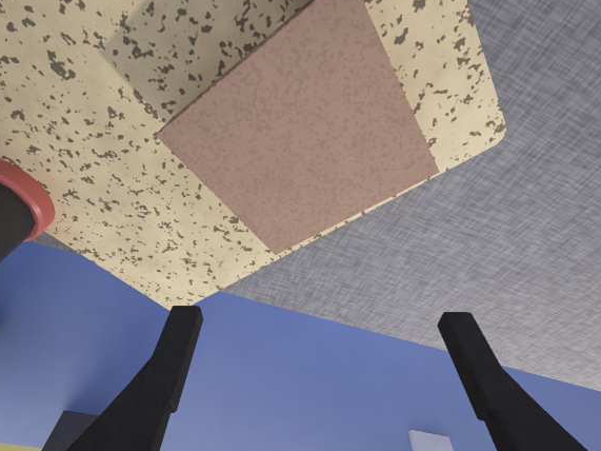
How much farther the surface at (474, 148) is than the box seen at (305, 124) from the camera: 55 millimetres.
Out of the surface at (225, 95) and the surface at (395, 233), the one further from the camera is the surface at (395, 233).
Looking at the surface at (102, 32) and the surface at (556, 369), the camera sits closer to the surface at (102, 32).
The vector from the box seen at (305, 124) to the surface at (320, 202) has a length of 66 millimetres.
